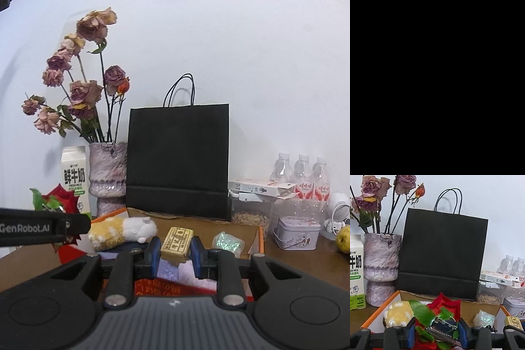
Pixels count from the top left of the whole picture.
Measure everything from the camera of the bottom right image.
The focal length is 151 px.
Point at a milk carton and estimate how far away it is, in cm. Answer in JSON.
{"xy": [352, 272], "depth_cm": 39.6}
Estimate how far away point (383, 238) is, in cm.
40.2
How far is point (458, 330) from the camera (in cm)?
12.1
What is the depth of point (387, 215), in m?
0.503
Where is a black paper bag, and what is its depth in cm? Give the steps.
Pixel: (443, 254)
Endpoints: (400, 248), (482, 260)
Apparent size = sqrt((482 - 400)^2 + (260 - 248)^2) = 83 px
Real size: about 25.4 cm
Depth = focal length * real size / apparent size = 151 * 25.4 / 83 = 46.2 cm
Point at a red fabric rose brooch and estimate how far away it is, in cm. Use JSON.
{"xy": [443, 306], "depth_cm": 13.6}
